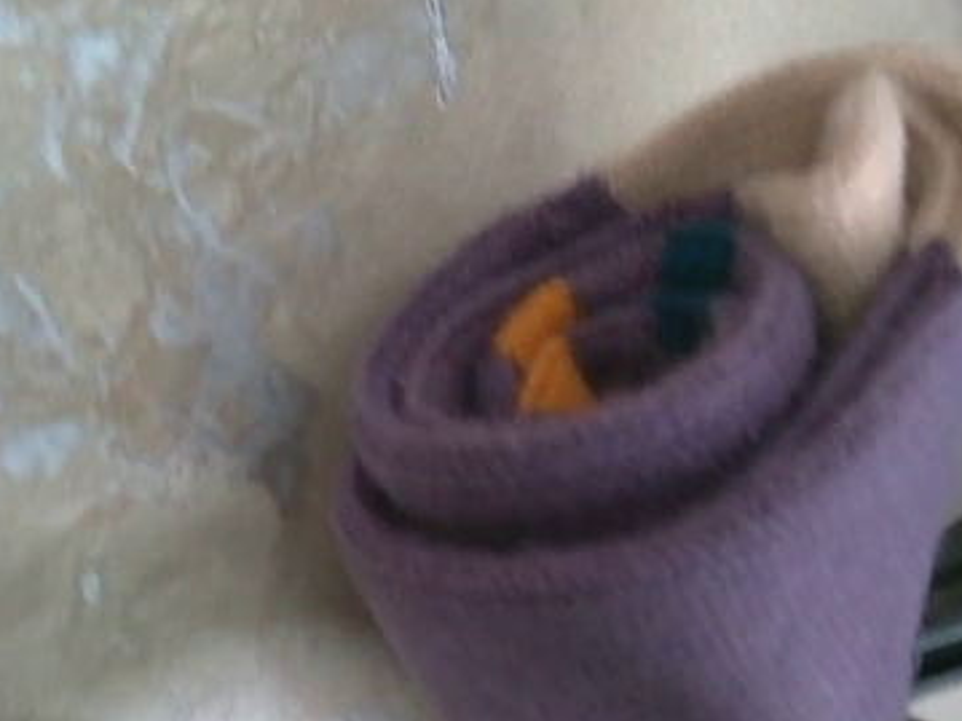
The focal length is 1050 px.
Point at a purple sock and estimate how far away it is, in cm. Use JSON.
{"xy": [679, 617], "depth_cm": 8.5}
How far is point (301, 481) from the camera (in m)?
0.11
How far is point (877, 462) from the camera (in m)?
0.09
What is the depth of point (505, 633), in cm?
8.8
